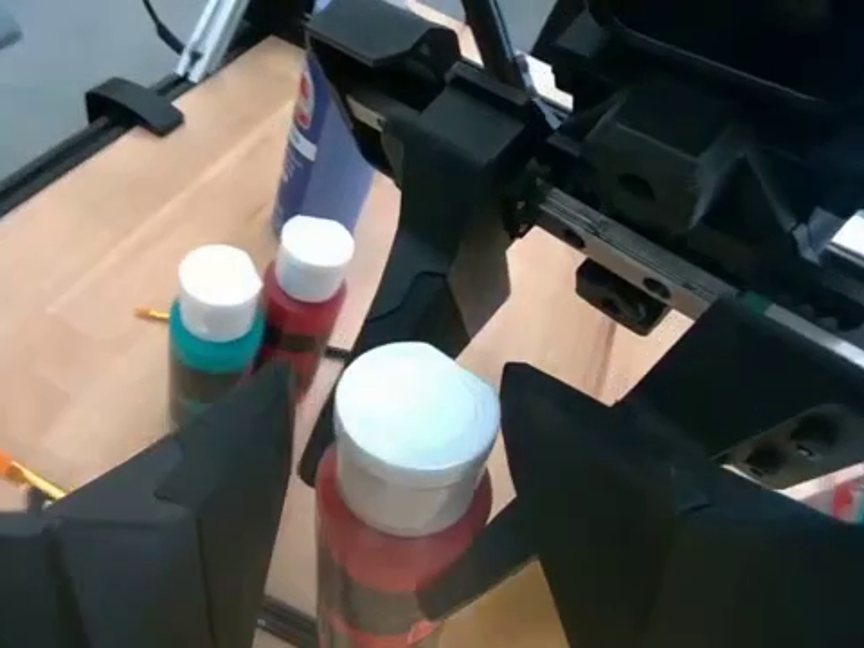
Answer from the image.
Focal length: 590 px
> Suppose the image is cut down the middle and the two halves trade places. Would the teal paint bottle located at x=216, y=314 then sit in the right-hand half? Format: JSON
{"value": "yes"}
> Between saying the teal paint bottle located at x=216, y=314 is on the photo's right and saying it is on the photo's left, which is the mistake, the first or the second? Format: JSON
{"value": "the first"}
